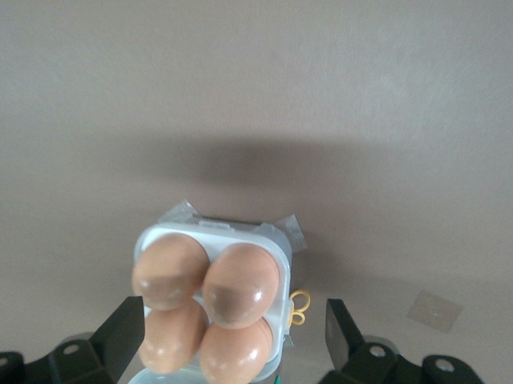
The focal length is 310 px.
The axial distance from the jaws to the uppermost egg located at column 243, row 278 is 0.7 cm.
